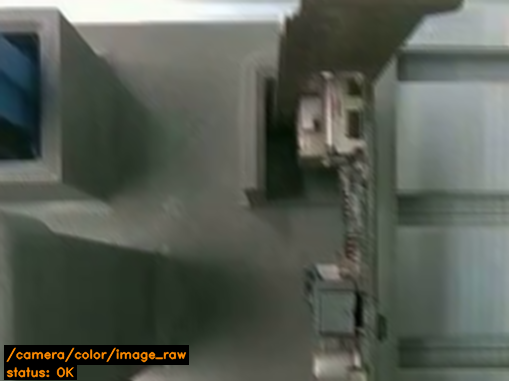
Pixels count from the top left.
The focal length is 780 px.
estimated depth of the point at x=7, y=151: 17 cm
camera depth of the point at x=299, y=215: 21 cm
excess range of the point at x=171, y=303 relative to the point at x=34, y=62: 3 cm
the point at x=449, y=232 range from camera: 21 cm
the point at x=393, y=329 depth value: 21 cm
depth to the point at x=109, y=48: 22 cm
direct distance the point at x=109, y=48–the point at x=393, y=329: 11 cm
